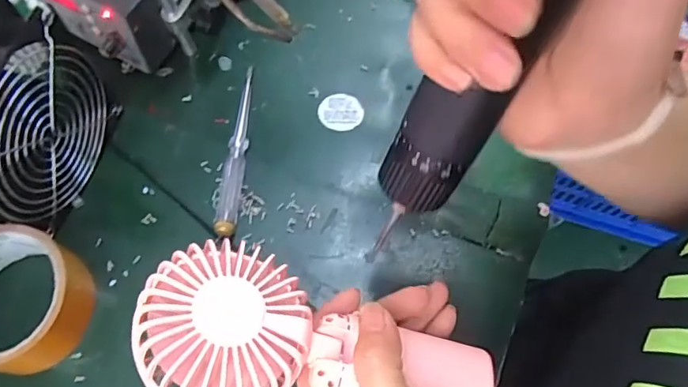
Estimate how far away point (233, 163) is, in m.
0.380
